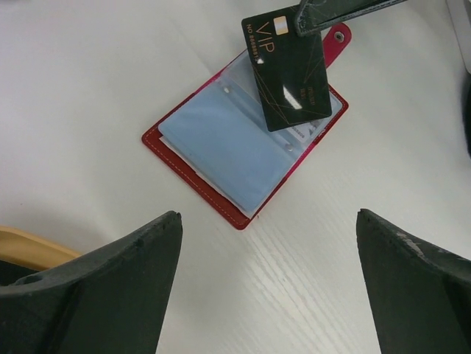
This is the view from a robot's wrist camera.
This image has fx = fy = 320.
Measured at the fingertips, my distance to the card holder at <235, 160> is 11 centimeters.
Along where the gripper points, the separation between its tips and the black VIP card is 14 centimeters.
